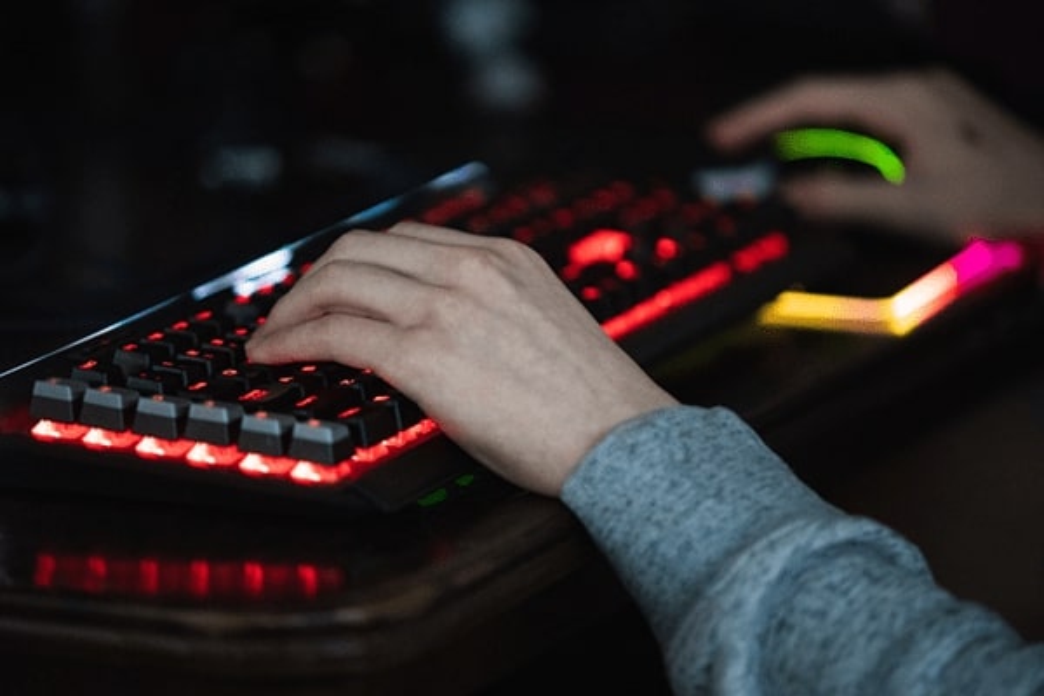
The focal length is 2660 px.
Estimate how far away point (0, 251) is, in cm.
126.8
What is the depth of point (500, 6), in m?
1.712
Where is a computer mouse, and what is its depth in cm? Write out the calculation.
Position in the image: (797, 159)
Endpoints: (693, 178), (896, 148)
Size in pixels = sqrt((896 - 693)^2 + (178 - 148)^2) = 205 px
Real size: about 10.7 cm
Depth = focal length * real size / size in pixels = 2660 * 10.7 / 205 = 138.8 cm
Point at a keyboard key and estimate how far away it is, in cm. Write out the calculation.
Position in the image: (321, 441)
Endpoints: (291, 439), (354, 444)
Size in pixels = sqrt((354 - 291)^2 + (444 - 439)^2) = 63 px
Real size: about 2.2 cm
Depth = focal length * real size / size in pixels = 2660 * 2.2 / 63 = 92.9 cm
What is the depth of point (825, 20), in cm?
165.2
